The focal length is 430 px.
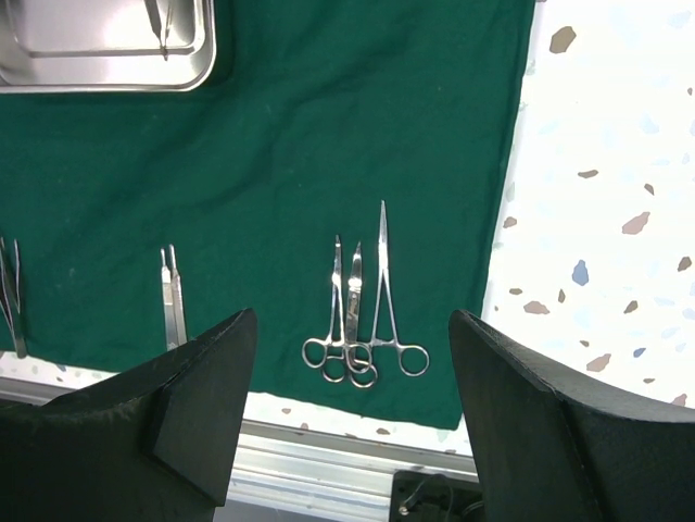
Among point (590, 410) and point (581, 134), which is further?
point (581, 134)

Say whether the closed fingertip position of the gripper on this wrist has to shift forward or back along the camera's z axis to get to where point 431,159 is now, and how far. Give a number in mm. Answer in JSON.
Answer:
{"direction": "forward", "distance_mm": 181}

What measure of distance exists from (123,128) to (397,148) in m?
0.238

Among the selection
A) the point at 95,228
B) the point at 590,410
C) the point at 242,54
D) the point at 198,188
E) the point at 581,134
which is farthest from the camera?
the point at 95,228

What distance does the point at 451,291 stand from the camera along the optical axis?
358mm

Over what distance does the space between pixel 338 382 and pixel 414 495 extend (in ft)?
0.455

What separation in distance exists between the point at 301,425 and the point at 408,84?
1.081 feet

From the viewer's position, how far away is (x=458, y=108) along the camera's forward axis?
31.5 cm

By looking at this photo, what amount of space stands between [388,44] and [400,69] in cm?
1.9

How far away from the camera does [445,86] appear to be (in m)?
0.313

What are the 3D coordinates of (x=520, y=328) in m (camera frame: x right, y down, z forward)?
(0.139, 0.052, 0.361)

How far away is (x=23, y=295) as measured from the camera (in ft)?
1.428

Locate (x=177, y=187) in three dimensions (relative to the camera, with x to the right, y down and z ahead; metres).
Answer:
(-0.155, -0.070, 0.370)

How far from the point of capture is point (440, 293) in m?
0.360

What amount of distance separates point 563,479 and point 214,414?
78 mm

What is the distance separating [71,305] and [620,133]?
1.688 feet

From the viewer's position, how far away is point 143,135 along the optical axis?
1.196 feet

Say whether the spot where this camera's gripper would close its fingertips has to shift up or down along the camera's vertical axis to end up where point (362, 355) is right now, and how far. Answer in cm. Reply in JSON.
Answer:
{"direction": "down", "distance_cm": 6.1}

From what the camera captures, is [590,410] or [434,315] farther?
[434,315]

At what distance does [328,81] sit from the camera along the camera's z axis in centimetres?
32.5

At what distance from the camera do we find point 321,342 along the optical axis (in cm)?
39.1

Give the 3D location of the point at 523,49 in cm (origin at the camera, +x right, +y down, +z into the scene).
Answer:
(11.5, -15.0, 29.1)

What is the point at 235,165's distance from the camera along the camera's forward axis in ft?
1.168

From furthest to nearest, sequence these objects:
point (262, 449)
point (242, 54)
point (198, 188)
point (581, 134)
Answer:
point (262, 449) → point (198, 188) → point (242, 54) → point (581, 134)

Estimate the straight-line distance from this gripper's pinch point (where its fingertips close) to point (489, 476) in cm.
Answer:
6.6

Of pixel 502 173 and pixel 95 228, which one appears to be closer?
pixel 502 173

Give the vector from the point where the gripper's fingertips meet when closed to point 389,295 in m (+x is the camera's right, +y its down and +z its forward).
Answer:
(0.030, 0.006, 0.219)
